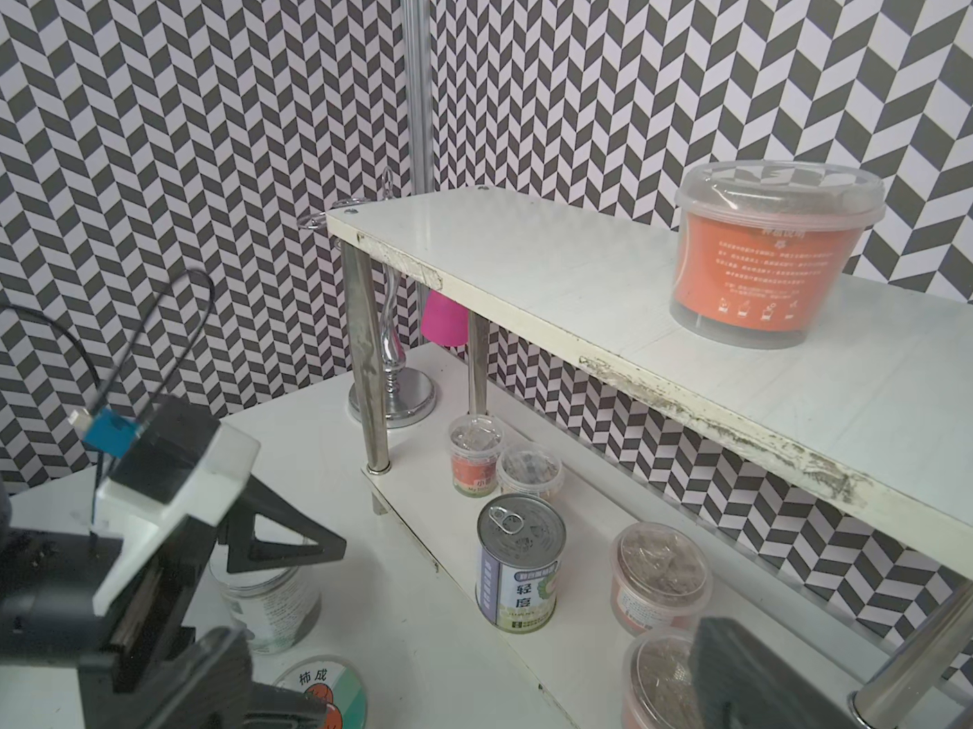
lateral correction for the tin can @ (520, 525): Right
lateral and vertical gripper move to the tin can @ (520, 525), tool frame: 2 in right and 8 in down
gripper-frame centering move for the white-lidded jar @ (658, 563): 7 in right and 8 in down
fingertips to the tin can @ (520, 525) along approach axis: 9 in
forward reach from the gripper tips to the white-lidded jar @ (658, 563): 9 in
